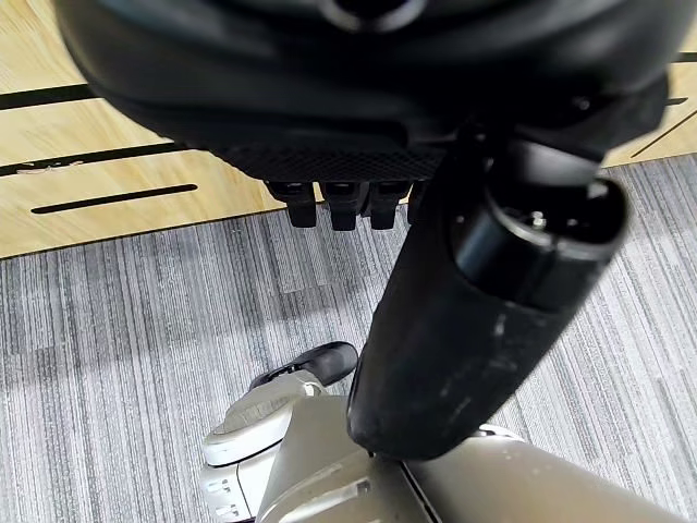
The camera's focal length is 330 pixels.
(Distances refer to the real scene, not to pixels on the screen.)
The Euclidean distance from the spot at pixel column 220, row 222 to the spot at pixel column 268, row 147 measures 64 centimetres.
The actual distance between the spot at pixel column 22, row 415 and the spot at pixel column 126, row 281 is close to 27 centimetres.
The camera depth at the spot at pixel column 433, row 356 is 7 centimetres.
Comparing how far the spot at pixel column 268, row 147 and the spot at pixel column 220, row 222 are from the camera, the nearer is the spot at pixel column 268, row 147.
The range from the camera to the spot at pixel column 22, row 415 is 55 centimetres.
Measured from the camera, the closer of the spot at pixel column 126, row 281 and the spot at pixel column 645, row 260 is the spot at pixel column 126, row 281.
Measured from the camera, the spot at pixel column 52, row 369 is 56 centimetres away.
